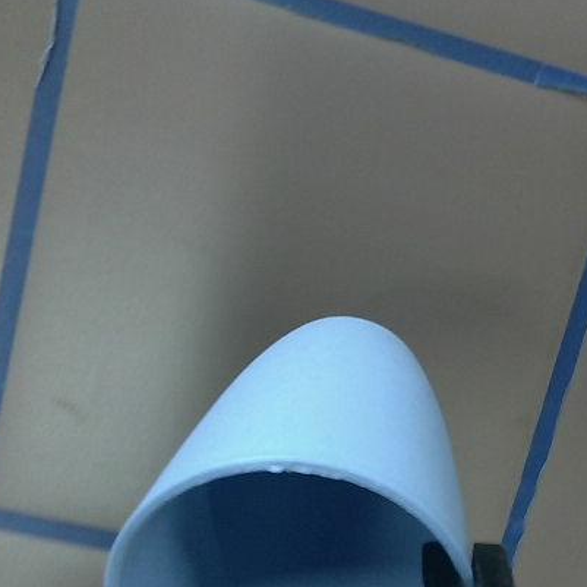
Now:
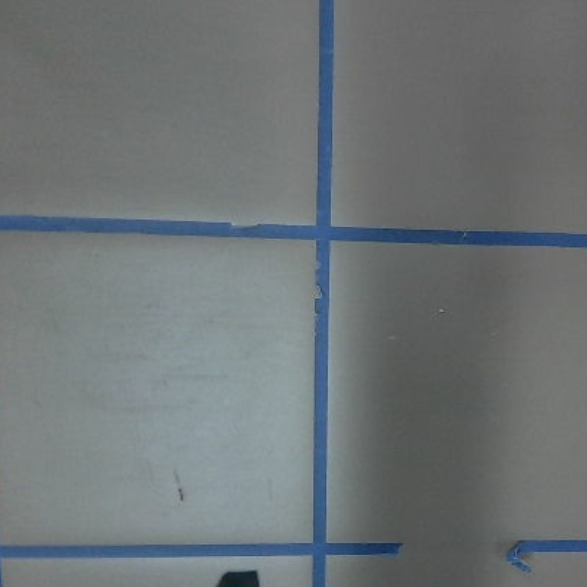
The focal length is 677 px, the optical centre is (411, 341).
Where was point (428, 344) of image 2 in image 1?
out of view
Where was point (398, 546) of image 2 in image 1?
out of view
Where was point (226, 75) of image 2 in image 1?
out of view
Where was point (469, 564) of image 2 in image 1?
out of view
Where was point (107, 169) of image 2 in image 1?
out of view
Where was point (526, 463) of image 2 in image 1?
out of view
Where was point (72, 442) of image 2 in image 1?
out of view
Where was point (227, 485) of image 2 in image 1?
out of view
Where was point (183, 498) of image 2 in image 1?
out of view
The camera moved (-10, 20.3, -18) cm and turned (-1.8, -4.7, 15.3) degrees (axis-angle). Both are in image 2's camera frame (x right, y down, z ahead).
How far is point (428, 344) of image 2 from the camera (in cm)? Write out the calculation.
Same point in image 1: out of view, so can't triangulate
Estimated depth ~ 50.3 cm
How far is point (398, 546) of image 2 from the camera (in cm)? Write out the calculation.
Same point in image 1: out of view, so can't triangulate
Estimated depth ~ 52.4 cm
